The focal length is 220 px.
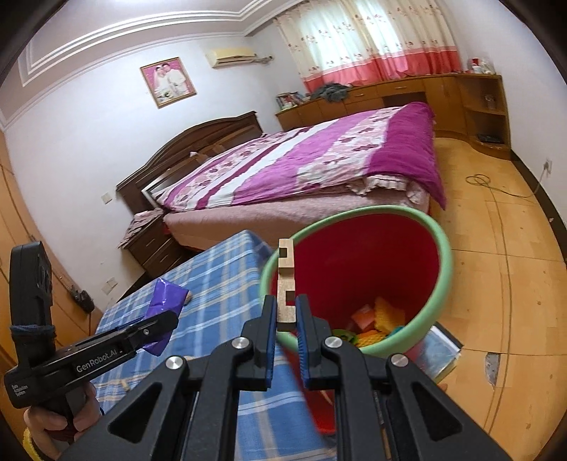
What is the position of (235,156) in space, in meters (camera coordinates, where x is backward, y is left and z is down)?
(-2.063, 0.503, -0.922)

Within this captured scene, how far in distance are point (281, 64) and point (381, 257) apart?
3.825 m

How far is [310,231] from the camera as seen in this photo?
35.3 centimetres

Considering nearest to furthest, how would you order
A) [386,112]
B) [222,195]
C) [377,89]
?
[222,195], [386,112], [377,89]

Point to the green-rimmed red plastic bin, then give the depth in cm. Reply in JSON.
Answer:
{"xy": [443, 270], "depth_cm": 17.4}

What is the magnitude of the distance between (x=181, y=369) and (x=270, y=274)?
0.796ft

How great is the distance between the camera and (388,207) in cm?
29.5

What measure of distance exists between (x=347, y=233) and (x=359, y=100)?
2803mm

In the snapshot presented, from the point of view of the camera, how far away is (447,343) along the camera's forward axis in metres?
0.309

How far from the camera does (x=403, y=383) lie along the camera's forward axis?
0.054 meters

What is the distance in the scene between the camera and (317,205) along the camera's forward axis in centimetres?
70.5

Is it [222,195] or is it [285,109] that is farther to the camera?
[285,109]

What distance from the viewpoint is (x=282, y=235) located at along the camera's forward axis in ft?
2.747

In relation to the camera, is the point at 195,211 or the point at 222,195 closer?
the point at 222,195

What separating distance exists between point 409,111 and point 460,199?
2.186 feet

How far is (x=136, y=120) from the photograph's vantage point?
159.7 cm

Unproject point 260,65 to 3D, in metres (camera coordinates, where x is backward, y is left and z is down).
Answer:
(-2.695, 0.394, -3.031)

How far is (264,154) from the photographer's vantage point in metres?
1.732
